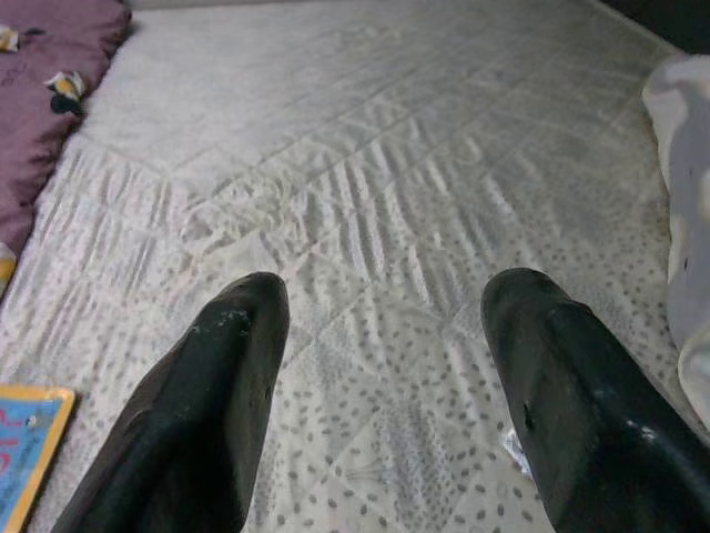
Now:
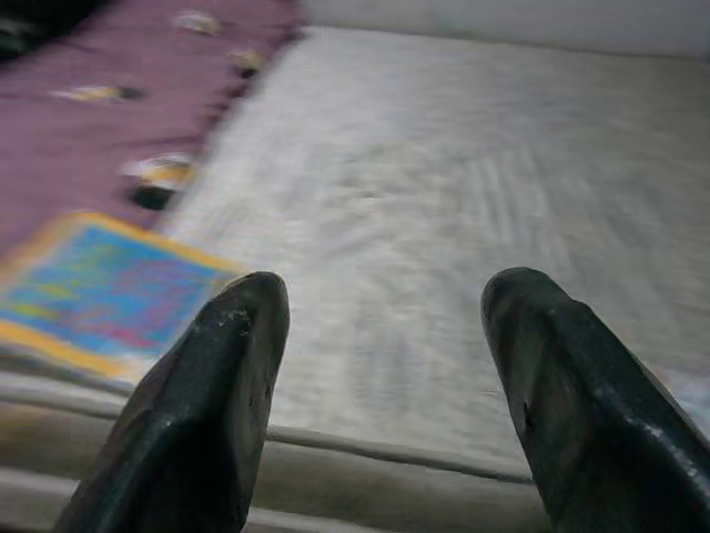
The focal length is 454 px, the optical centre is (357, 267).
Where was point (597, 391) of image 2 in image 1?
on the gripper
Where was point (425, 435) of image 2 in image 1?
out of view
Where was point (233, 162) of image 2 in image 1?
[67, 235]
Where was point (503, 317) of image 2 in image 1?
on the gripper
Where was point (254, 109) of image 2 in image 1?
[86, 149]
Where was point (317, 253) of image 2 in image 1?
[173, 343]
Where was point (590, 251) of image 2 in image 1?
[461, 264]
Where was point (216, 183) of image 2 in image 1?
[49, 271]
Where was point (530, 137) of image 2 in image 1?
[396, 123]
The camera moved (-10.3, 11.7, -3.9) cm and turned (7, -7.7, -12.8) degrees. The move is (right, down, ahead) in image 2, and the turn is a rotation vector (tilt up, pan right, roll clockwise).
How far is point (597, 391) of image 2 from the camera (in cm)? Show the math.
In image 1: it moves with the camera, so can't triangulate
Depth ~ 5.9 cm
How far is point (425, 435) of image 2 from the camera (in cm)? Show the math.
In image 1: out of view, so can't triangulate
Depth ~ 36.0 cm
